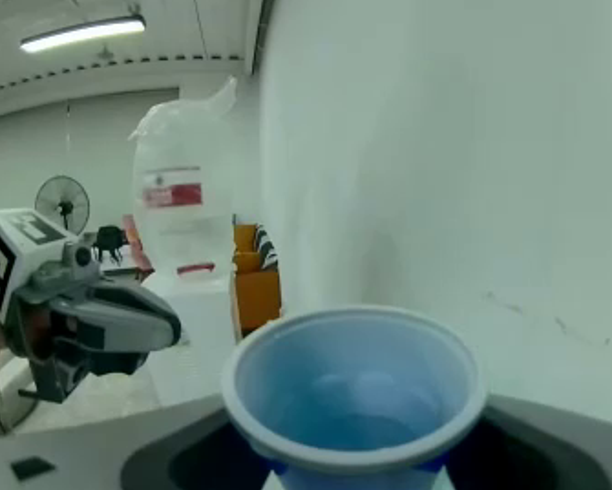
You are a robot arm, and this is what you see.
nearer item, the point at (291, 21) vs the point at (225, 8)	The point at (291, 21)
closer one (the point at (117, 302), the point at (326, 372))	The point at (326, 372)
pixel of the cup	(353, 412)
